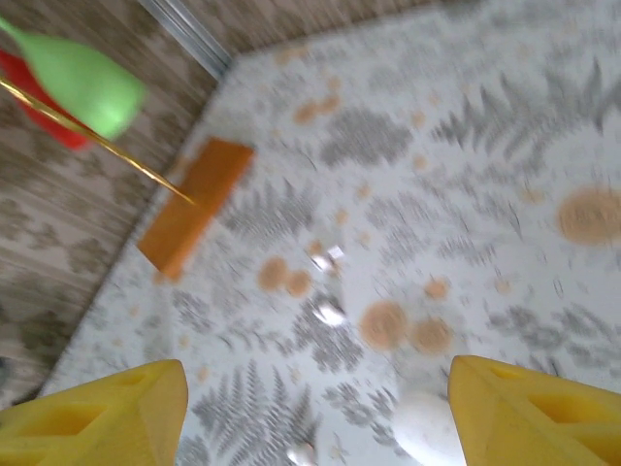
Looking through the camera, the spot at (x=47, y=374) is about 66 centimeters away.
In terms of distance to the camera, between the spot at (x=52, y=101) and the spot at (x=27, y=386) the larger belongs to the spot at (x=27, y=386).
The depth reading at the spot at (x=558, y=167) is 29 centimeters.
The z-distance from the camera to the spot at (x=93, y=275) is 69 centimeters.
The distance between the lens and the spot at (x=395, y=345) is 30 centimeters.
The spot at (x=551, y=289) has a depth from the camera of 26 centimeters.
